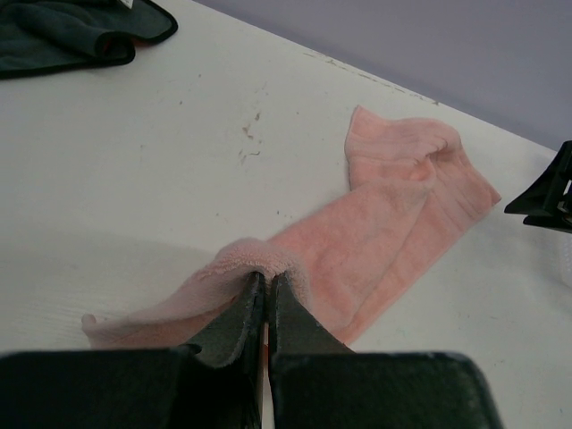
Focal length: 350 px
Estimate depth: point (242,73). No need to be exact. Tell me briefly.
In camera coordinates, point (242,73) has a depth of 21in.
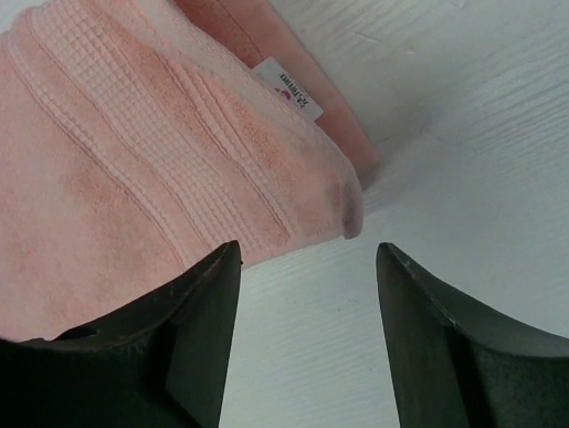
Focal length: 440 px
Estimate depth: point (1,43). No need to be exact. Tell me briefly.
In camera coordinates, point (1,43) has a depth of 9in.
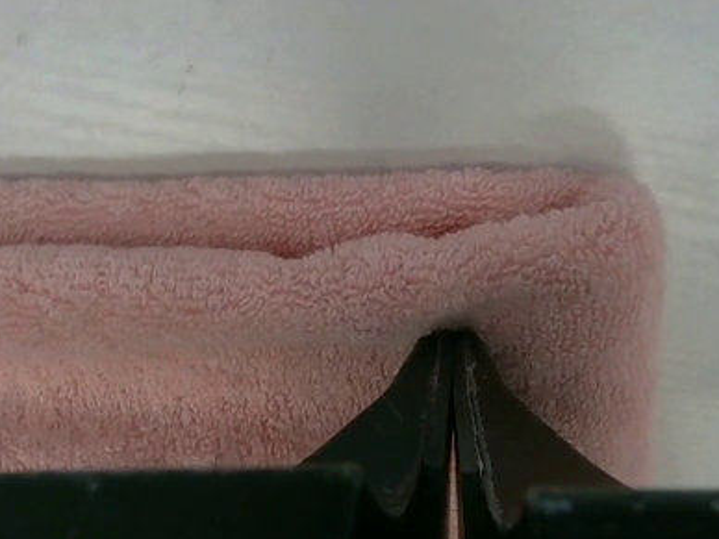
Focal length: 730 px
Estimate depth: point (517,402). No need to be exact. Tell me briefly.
In camera coordinates, point (517,402) has a depth of 4in.
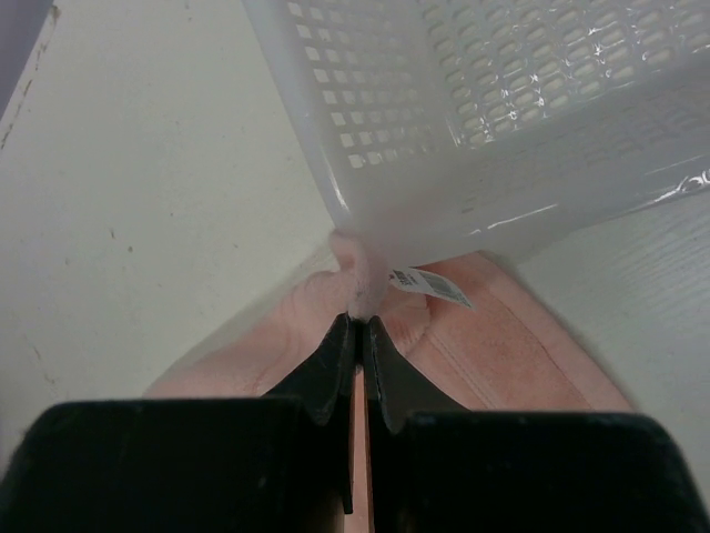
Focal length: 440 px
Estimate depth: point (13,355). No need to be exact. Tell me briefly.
In camera coordinates, point (13,355) has a depth of 22in.
